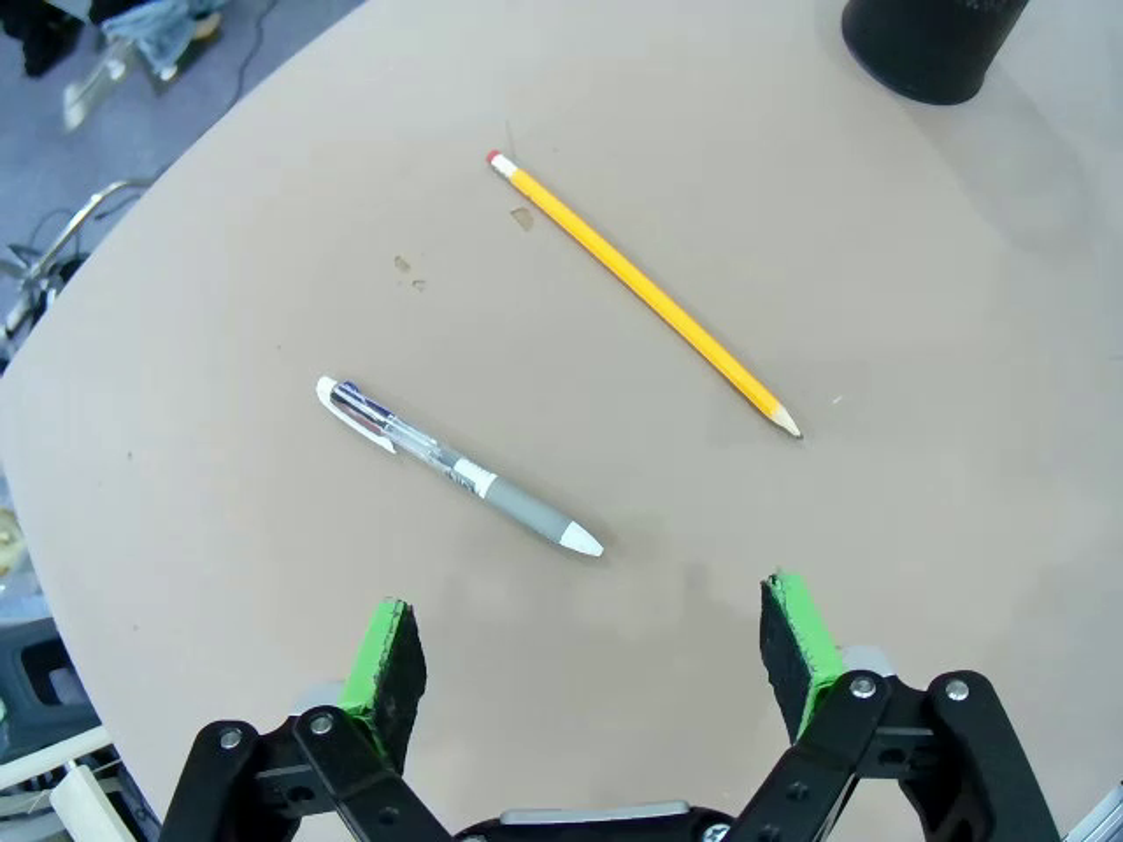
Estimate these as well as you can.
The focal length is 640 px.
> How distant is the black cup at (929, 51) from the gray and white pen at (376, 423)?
11.6 inches
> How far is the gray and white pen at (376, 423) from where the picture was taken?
10.5 inches
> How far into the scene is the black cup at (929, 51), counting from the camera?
8.2 inches
